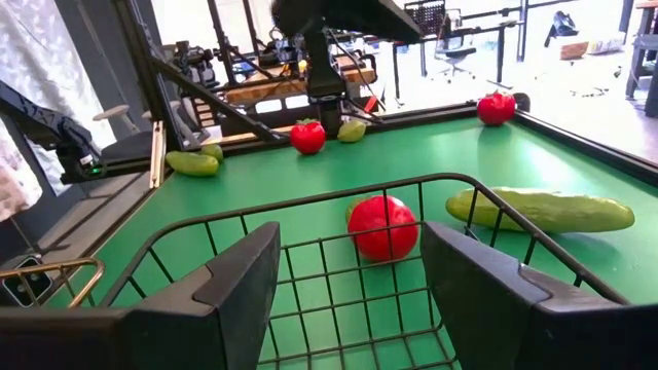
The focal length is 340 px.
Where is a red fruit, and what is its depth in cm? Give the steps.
Location: (497, 106)
Opposite edges: (496, 93), (496, 125)
Apparent span = 125 - 93 = 32 px
True span: about 6.2 cm
Depth = focal length * true span / apparent span = 340 * 6.2 / 32 = 65.9 cm
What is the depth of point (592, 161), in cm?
46.4
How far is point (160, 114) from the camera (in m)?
0.705
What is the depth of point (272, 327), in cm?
28.9
